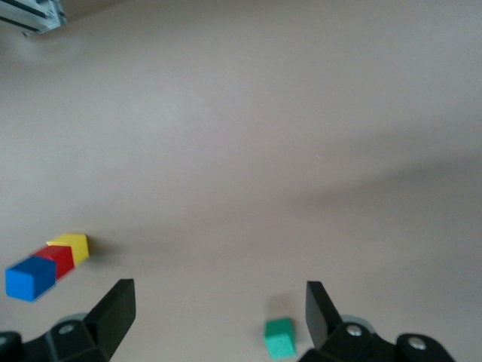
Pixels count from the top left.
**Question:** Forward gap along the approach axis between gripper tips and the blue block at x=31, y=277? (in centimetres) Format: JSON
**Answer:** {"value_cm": 28.4}

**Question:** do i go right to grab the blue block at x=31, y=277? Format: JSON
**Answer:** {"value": false}

